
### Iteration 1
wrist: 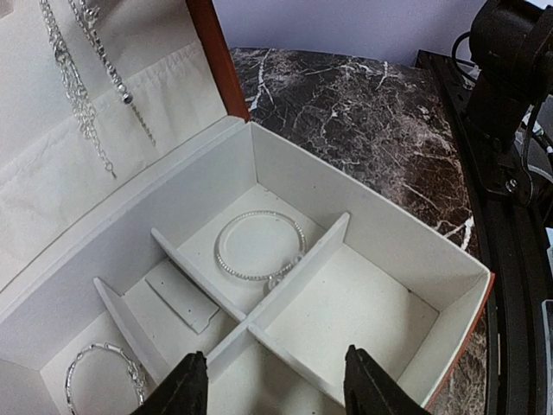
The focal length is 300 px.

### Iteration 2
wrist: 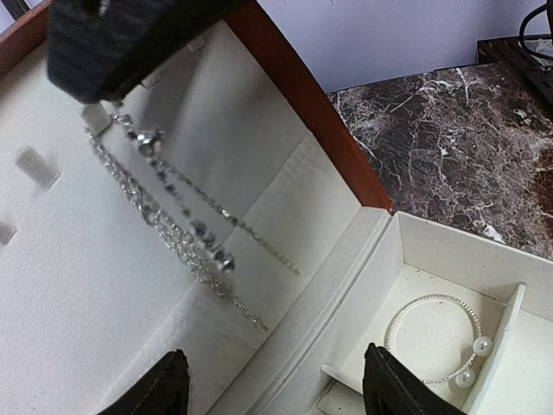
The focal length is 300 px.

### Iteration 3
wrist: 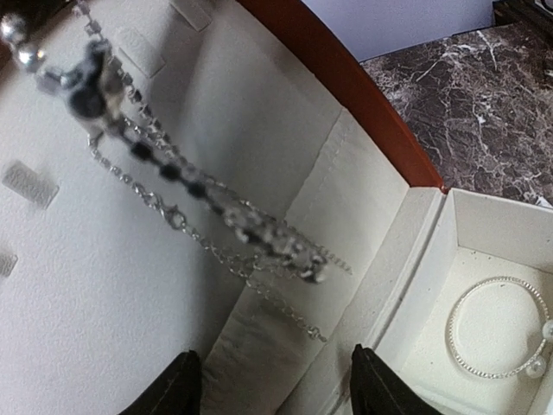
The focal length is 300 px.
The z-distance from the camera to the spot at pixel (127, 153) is 7.6 centimetres.
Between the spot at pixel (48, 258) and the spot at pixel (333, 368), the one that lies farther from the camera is the spot at pixel (333, 368).
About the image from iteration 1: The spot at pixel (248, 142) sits 19.5 centimetres from the camera.
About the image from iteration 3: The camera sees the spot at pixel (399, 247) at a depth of 12.4 centimetres.
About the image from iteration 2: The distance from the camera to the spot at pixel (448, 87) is 28.5 centimetres.
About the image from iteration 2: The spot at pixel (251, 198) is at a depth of 12.7 centimetres.
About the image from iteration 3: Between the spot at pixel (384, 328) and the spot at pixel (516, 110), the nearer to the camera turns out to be the spot at pixel (384, 328).
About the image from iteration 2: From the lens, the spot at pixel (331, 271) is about 14.7 centimetres away.
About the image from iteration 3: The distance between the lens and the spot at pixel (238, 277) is 9.4 centimetres.
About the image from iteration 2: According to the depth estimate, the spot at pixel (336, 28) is 36.8 centimetres from the camera.
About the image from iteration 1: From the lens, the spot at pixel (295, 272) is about 15.2 centimetres away.
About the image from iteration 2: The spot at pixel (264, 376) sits 12.4 centimetres from the camera.
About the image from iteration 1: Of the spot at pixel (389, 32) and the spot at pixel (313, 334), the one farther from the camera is the spot at pixel (389, 32).
